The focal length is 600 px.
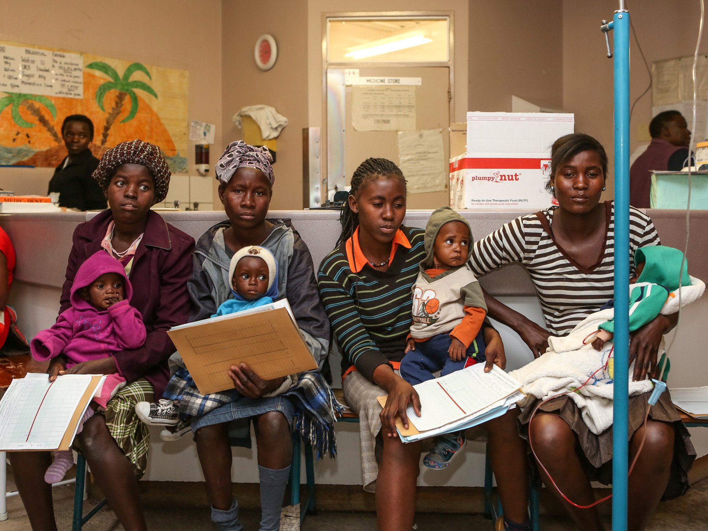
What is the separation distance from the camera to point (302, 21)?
479cm

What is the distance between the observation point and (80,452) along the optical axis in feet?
5.49

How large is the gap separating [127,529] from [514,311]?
4.22 ft

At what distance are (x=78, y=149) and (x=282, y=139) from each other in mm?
1575

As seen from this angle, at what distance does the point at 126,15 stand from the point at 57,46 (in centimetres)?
65

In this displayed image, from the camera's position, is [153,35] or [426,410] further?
[153,35]

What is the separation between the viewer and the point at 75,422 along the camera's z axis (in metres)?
1.58

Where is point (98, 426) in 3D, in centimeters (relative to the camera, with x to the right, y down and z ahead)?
(-70, 44, 166)

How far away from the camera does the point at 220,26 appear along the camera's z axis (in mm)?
5537

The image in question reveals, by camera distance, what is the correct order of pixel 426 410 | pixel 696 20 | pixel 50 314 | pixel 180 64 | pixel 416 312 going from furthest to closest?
pixel 180 64
pixel 696 20
pixel 50 314
pixel 416 312
pixel 426 410

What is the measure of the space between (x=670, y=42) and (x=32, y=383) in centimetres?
499

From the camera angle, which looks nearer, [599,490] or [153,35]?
[599,490]

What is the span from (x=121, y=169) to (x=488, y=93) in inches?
142

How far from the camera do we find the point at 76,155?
166 inches

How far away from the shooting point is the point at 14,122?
454cm

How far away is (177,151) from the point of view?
5331mm

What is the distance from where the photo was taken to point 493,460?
162 centimetres

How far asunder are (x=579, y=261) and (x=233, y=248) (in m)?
1.09

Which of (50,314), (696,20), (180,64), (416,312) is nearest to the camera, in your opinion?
(416,312)

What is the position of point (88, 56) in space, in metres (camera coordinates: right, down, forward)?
(-2.13, -1.67, 4.84)

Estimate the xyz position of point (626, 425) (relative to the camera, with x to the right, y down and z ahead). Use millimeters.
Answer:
(577, 339, 1247)

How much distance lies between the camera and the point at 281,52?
196 inches

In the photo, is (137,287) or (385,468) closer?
(385,468)
